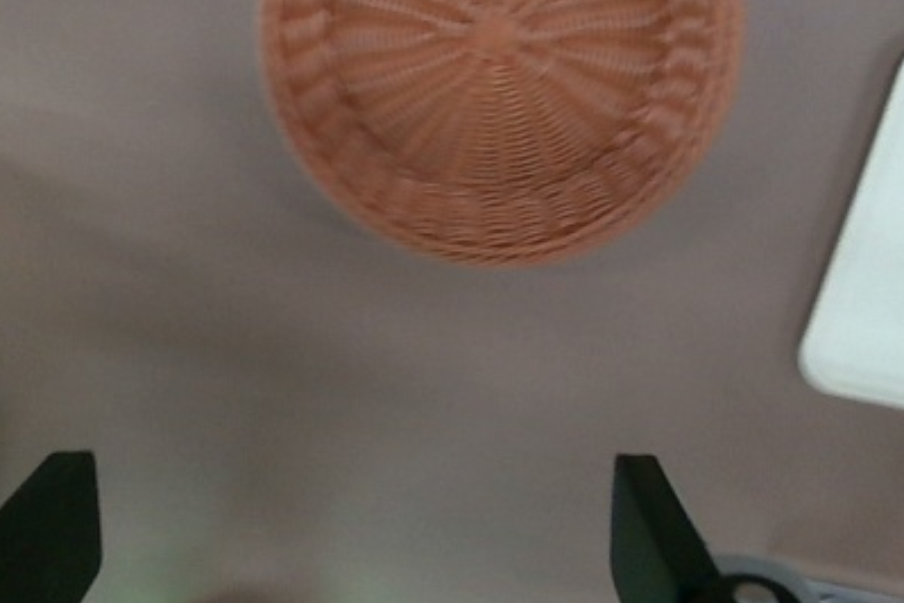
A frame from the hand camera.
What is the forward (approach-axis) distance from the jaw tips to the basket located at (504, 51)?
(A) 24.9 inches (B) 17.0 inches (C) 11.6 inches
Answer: (B)
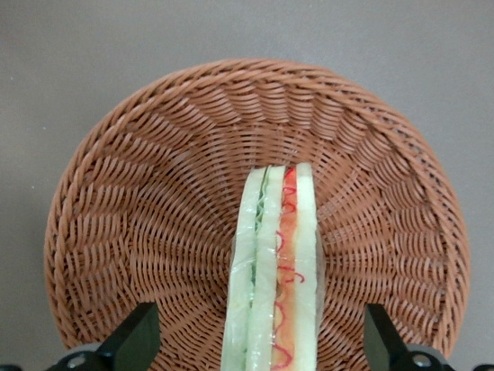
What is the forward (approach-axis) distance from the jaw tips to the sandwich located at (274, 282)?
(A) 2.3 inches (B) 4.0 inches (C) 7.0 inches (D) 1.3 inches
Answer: (D)
